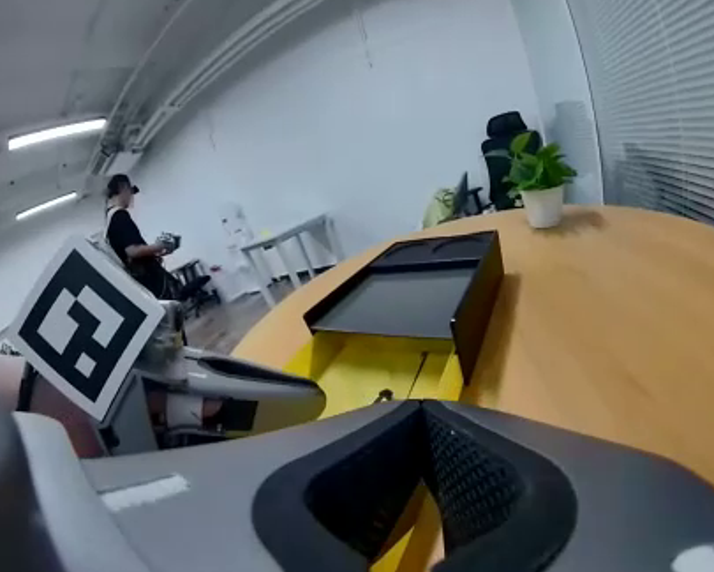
| depth to the point at (x=274, y=202) | 3.39 m |
| the box at pixel (x=406, y=293) z-depth | 0.34 m |
| the point at (x=247, y=270) z-depth | 3.98 m |
| closer one (the point at (x=478, y=391), the point at (x=270, y=83)) | The point at (x=478, y=391) |
| depth of the point at (x=494, y=276) | 0.34 m |
| the point at (x=487, y=237) z distance from camera | 0.37 m |
| the box at pixel (x=406, y=293) → the point at (x=274, y=202) length | 3.43 m |
| depth of the point at (x=196, y=311) | 4.19 m |
